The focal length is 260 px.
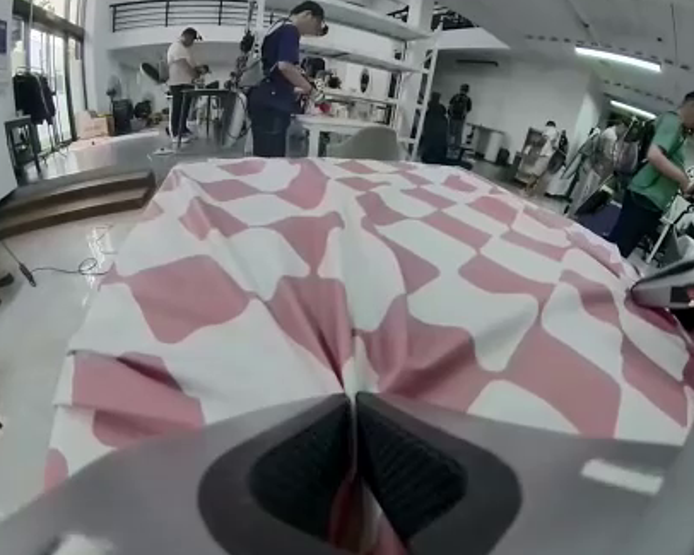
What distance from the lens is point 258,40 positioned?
1.283 metres

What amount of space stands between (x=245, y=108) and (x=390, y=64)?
195.8cm

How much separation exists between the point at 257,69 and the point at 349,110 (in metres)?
4.623

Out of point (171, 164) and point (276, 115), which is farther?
point (171, 164)

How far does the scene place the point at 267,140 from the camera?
1.666 metres

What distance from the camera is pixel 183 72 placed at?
8.263 feet

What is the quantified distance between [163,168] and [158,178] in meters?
0.125

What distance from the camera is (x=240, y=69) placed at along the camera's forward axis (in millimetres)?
1343

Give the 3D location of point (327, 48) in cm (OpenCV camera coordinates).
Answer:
(-19.6, -221.3, 198.0)

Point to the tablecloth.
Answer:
(325, 282)

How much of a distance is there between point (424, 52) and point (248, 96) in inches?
99.21

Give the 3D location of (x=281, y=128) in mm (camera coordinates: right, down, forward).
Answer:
(-466, -1047, 1632)

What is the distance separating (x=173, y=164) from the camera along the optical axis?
238.0 centimetres

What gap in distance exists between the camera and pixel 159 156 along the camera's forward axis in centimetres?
226.0

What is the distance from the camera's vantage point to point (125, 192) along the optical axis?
6.417ft

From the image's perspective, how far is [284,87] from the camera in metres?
1.461
